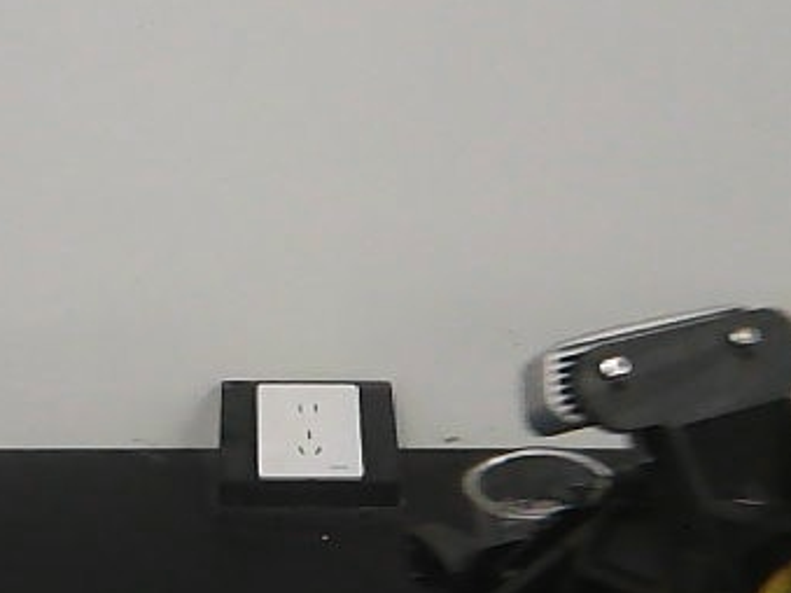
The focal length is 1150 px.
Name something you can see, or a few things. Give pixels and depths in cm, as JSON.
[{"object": "black socket mounting box", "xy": [241, 482], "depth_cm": 92.2}]
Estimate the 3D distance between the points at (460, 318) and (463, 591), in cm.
61.8
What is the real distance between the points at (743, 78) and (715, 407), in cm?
65.9
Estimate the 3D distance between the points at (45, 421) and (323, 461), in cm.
24.9
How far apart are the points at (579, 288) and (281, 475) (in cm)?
29.1
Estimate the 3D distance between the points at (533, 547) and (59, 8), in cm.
62.4
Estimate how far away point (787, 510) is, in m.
0.322
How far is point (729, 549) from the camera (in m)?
0.312
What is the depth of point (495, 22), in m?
0.861
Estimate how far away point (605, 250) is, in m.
0.939
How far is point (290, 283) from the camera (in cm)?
94.8
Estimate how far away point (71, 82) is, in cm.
87.4
